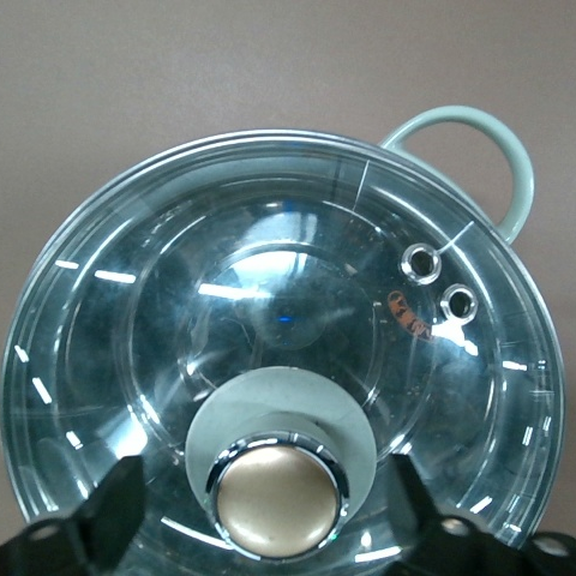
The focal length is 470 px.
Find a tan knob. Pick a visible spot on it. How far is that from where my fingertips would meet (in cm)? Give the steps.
Where the fingertips would meet: at (266, 469), depth ~ 16.4 cm
Tan knob: at (276, 497), depth ~ 14.2 cm
Ahead = object depth - fingertip depth = 14.2 - 16.4 = -2.2 cm
Right of the fingertips ~ 0.5 cm
Down from the fingertips ~ 0.0 cm
Straight-line distance = sqrt(ahead**2 + right**2 + down**2) = sqrt((-2.2)**2 + 0.5**2 + 0.0**2) = 2.3 cm
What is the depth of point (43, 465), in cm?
20.5
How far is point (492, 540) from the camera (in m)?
0.108
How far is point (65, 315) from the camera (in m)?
0.198
